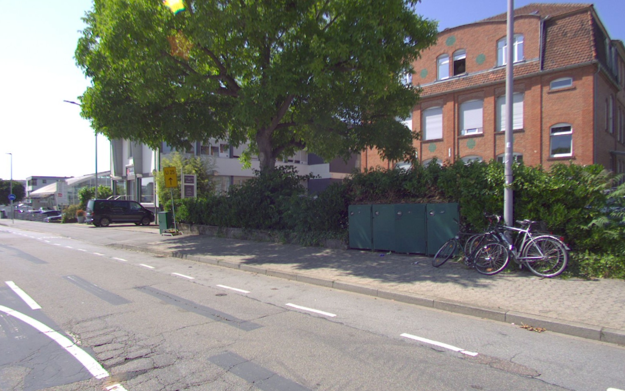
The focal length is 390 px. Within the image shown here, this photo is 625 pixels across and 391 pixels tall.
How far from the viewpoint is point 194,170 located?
1154 inches

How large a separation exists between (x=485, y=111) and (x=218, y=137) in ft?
66.7

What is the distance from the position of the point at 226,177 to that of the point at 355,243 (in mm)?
26301

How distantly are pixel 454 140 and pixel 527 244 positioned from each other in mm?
23715

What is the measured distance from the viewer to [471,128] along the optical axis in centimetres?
2924

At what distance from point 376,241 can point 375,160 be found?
24.8 meters

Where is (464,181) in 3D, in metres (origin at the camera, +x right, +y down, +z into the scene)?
(3.34, -0.30, 8.76)

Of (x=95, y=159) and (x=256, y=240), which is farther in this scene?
(x=95, y=159)

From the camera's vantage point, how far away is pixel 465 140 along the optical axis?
1156 inches

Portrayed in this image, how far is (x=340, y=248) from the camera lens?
36.4ft

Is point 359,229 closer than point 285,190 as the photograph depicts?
Yes

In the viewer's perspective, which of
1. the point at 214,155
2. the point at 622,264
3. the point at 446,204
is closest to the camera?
the point at 622,264

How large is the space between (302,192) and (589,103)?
66.2 ft

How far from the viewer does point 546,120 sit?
25767 millimetres

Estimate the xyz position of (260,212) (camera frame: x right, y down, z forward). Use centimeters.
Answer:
(-185, 59, 1361)

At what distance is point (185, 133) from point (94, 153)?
746 inches

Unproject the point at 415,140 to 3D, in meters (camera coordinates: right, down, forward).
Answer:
(3.79, -1.96, 14.56)

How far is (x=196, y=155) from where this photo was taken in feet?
109

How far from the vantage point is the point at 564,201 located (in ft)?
24.4

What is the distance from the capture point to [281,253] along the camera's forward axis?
11309 millimetres

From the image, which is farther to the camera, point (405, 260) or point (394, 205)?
point (394, 205)

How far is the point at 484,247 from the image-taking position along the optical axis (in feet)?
25.7

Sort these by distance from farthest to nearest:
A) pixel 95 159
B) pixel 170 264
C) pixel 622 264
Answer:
pixel 95 159
pixel 170 264
pixel 622 264
